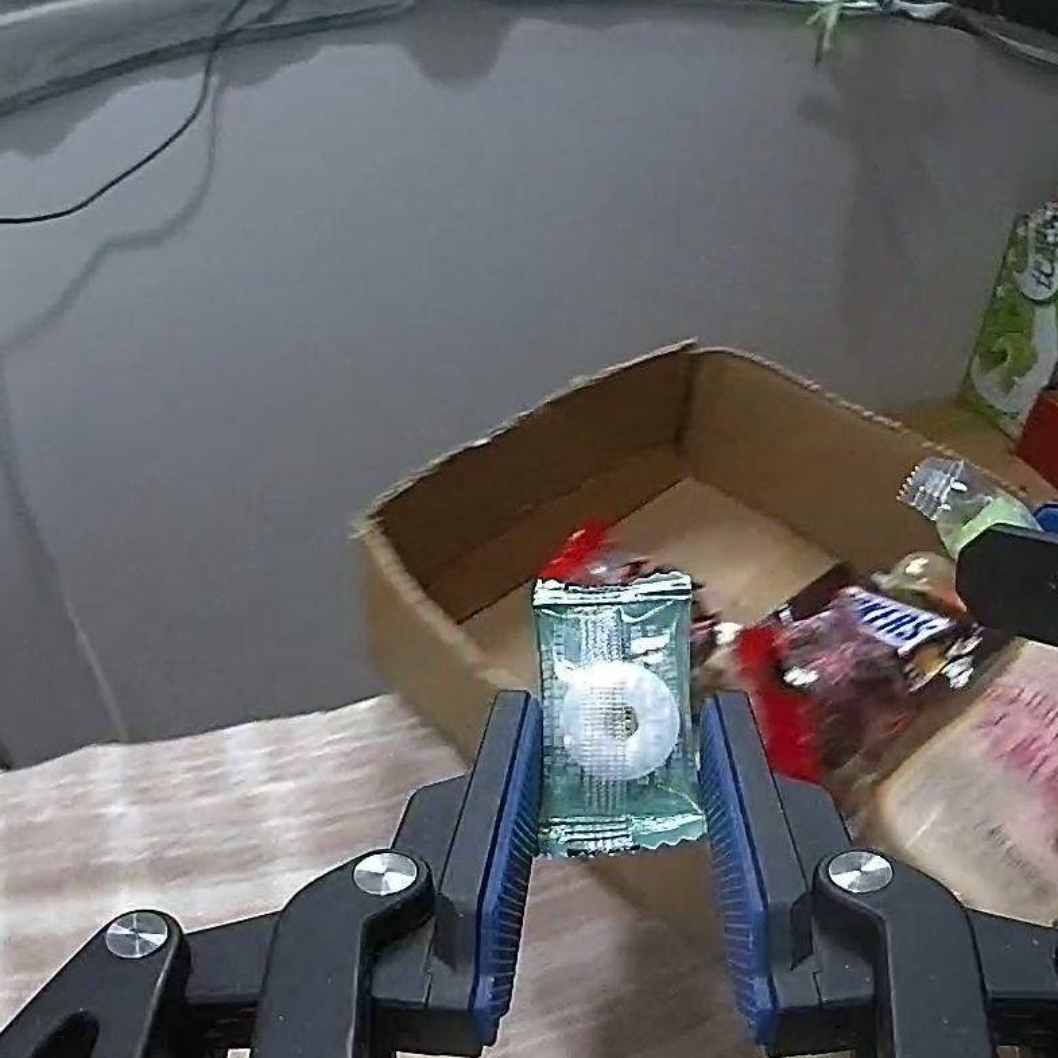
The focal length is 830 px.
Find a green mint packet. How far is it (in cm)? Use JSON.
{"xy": [619, 783], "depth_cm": 11.9}
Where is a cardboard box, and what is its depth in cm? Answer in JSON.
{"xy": [723, 467], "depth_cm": 33.6}
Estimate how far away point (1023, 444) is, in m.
0.85
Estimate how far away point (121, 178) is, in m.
0.44
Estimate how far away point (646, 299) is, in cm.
68.0
